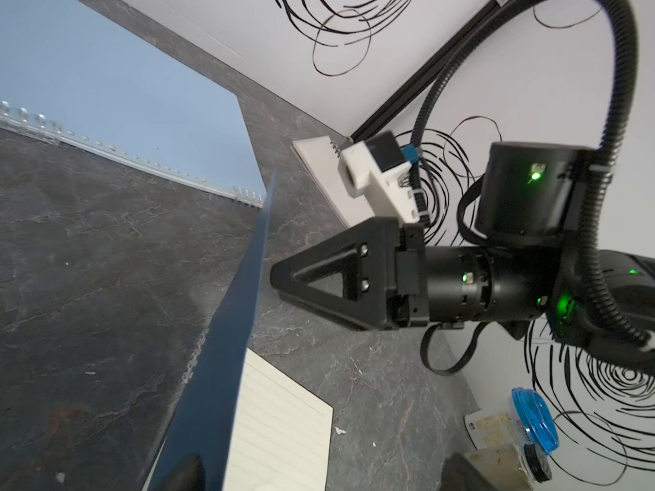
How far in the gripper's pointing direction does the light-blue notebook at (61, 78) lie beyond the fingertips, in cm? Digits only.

25.3

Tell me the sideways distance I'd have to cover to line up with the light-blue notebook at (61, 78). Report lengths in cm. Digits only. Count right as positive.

-22.1

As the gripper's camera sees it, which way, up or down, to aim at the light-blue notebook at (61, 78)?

up

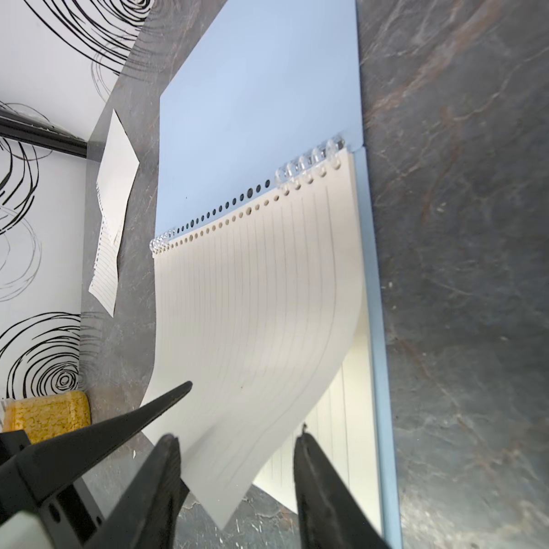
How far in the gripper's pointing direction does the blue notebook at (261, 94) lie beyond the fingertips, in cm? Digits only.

19.3

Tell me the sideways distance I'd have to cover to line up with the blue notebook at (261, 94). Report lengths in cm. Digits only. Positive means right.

1.7

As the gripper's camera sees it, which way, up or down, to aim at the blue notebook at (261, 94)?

up

